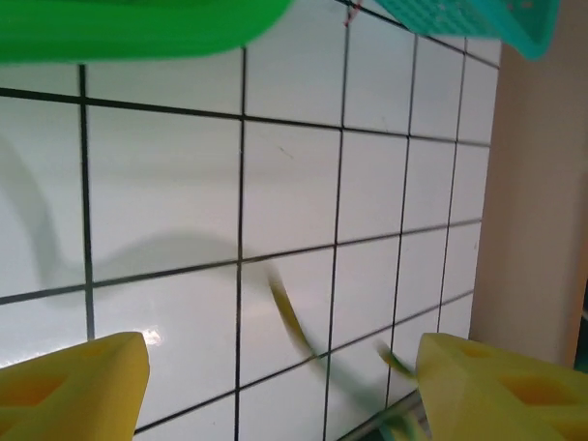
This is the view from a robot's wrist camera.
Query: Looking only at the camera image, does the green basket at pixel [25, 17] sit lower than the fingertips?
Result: no
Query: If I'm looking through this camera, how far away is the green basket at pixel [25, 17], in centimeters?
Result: 10.0 cm
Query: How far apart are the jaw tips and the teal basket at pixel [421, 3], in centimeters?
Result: 29.6 cm
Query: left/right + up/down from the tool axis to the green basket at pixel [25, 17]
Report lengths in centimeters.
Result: 6.8 cm to the left, then 7.4 cm up
